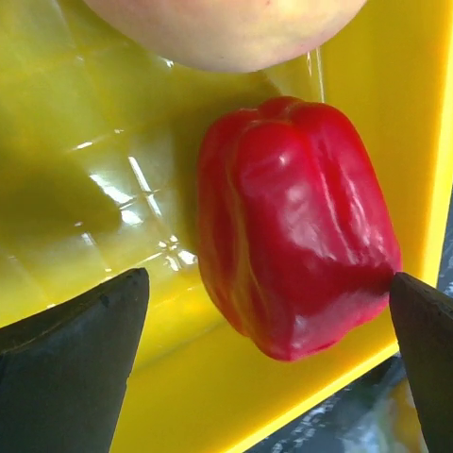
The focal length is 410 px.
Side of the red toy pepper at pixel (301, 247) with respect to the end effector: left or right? Right.
